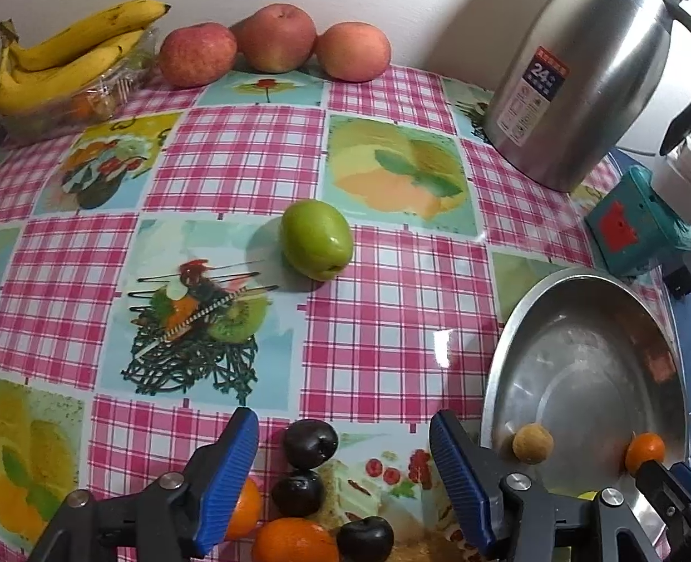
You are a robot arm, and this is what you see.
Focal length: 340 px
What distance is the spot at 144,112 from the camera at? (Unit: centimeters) That's 26.0 cm.
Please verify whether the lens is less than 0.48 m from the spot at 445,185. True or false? true
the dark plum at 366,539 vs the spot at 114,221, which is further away That would be the spot at 114,221.
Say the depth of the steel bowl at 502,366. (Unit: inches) 6.3 in from the camera.
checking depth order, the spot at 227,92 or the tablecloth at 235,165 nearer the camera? The tablecloth at 235,165 sits closer.
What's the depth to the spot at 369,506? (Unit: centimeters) Approximately 14.8 cm.
